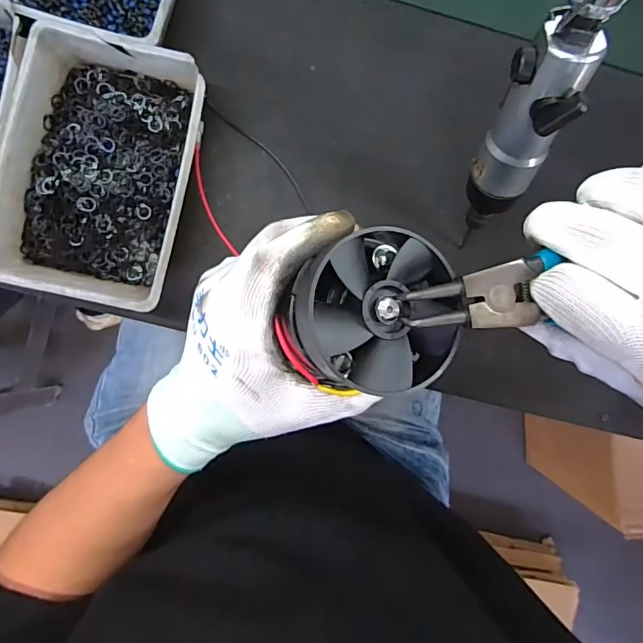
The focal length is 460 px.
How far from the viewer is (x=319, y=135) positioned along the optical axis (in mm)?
402

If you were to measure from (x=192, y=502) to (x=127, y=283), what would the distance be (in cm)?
18.7

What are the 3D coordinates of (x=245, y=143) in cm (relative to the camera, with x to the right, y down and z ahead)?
(-7.0, -16.5, 39.7)

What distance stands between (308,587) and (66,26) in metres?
0.45

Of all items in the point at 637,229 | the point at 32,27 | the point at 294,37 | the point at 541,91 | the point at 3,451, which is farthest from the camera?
the point at 3,451

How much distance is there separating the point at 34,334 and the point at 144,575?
838 millimetres

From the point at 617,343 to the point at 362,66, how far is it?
340mm

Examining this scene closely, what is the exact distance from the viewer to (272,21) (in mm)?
385

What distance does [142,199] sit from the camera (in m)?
0.38

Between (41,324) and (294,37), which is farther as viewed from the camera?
(41,324)

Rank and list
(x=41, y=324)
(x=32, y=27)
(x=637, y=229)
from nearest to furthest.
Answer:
1. (x=637, y=229)
2. (x=32, y=27)
3. (x=41, y=324)

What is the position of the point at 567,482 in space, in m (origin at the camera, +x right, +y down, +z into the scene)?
(0.544, 0.337, 1.114)

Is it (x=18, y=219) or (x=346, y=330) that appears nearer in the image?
(x=346, y=330)

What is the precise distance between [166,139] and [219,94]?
0.07m

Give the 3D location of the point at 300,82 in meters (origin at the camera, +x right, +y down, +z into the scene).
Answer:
(-0.020, -0.224, 0.395)

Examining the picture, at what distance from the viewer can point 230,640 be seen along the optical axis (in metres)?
0.33

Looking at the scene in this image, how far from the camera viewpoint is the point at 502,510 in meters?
1.33

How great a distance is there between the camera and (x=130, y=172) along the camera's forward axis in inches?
14.76

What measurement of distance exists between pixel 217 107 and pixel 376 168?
0.510 feet

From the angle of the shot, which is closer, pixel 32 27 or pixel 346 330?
pixel 346 330

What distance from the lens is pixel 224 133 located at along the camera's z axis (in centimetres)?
39.4

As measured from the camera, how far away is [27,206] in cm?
36.9

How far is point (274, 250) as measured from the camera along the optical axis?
8.36 inches
